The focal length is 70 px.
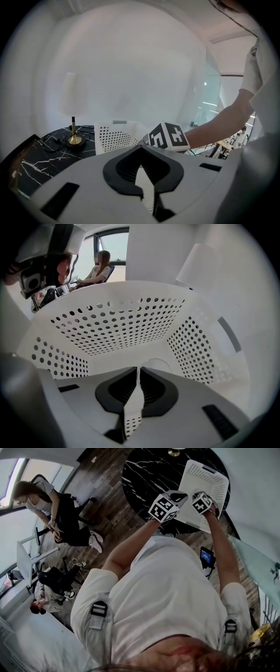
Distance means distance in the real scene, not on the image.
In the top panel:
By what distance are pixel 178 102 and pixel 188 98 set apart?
0.654 feet

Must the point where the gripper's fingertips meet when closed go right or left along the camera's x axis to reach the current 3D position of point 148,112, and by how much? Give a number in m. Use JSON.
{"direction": "right", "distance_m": 0.076}

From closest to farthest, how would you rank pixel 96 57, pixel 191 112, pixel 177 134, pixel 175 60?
pixel 177 134, pixel 96 57, pixel 175 60, pixel 191 112

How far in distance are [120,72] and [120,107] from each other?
310mm

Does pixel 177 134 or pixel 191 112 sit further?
pixel 191 112

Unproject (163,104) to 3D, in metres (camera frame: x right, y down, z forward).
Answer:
(0.245, -0.084, 0.695)

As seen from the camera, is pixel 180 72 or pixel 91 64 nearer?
pixel 91 64

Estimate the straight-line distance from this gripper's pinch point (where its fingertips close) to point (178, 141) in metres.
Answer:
0.065

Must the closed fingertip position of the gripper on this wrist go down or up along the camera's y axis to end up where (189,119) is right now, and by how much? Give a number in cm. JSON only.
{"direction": "down", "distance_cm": 6.5}

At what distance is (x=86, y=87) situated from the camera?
47.0 cm

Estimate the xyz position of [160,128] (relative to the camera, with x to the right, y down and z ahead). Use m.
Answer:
(0.042, 0.033, 0.131)

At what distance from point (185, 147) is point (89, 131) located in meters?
0.613

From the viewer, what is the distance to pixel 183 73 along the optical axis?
641 mm

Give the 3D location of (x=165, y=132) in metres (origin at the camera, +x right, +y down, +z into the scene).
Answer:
(0.048, 0.039, 0.121)

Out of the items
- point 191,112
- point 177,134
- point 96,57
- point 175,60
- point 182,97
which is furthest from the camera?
point 191,112

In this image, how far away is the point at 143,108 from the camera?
2.157ft

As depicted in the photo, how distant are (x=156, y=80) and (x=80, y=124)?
90.2cm

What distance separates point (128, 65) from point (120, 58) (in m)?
0.101

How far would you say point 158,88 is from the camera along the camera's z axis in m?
0.628

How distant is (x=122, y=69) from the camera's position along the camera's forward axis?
50.6 centimetres

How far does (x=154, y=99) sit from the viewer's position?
0.654 metres

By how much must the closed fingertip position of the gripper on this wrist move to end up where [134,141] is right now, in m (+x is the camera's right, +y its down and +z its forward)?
(-0.047, 0.139, 0.299)

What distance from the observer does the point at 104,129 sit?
27.5 centimetres

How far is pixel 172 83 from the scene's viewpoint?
25.43 inches

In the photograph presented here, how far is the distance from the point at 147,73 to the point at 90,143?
71.9 centimetres

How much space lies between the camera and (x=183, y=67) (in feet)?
2.026
